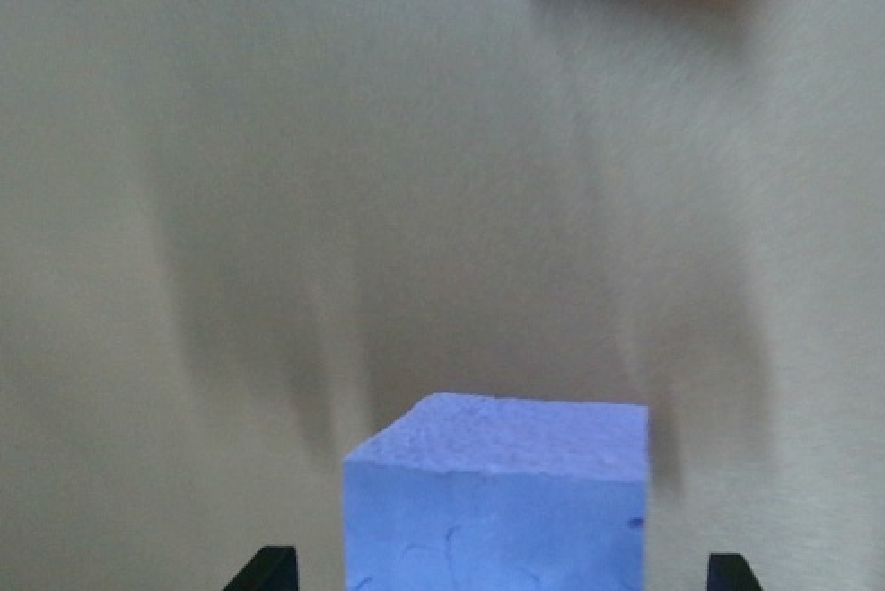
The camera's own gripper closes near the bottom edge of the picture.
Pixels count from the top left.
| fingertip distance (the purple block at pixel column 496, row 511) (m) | 0.043 |
